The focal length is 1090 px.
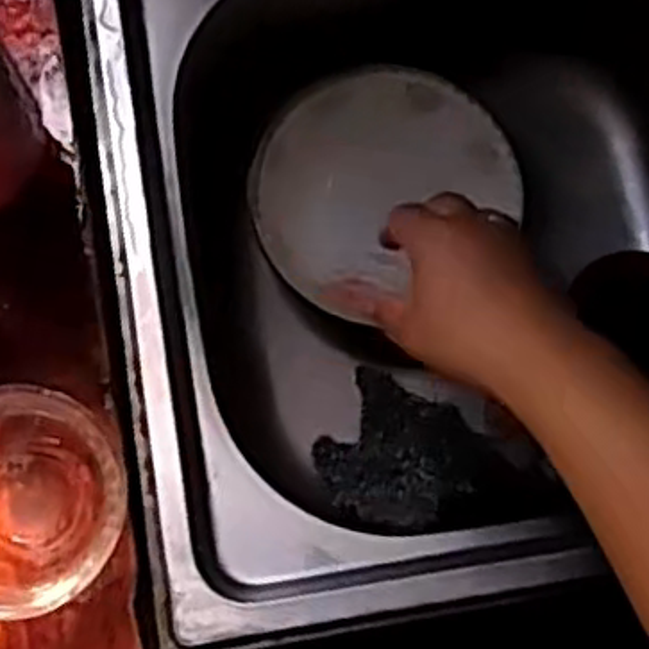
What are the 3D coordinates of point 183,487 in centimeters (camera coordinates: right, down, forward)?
(-6.6, 7.5, 51.0)

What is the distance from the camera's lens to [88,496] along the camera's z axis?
0.49 meters

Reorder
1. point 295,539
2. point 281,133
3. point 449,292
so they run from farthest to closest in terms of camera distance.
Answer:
point 281,133 → point 295,539 → point 449,292

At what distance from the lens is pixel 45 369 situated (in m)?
0.52

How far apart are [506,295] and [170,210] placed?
18.5cm

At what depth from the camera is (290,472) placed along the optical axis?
0.65m

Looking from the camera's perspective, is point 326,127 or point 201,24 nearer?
point 201,24

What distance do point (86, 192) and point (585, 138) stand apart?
14.04 inches

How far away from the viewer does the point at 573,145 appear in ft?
2.39

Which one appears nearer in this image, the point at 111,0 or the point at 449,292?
the point at 449,292

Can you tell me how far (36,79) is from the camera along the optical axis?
0.53 metres

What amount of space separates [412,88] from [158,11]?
0.18m

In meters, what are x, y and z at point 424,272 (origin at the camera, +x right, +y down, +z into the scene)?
(0.045, -0.023, 0.485)

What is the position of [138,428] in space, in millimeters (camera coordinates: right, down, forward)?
(-87, 48, 512)

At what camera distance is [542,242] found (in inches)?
28.85

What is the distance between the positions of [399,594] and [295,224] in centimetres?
27.0

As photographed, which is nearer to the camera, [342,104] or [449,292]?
[449,292]

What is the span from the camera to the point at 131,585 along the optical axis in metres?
0.49

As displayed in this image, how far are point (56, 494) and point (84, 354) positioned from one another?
2.55 inches

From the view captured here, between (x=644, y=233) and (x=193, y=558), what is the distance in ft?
1.22

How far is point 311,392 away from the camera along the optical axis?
2.243ft

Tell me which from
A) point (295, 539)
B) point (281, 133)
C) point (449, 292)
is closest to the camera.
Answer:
point (449, 292)

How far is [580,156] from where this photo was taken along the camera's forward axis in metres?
0.73
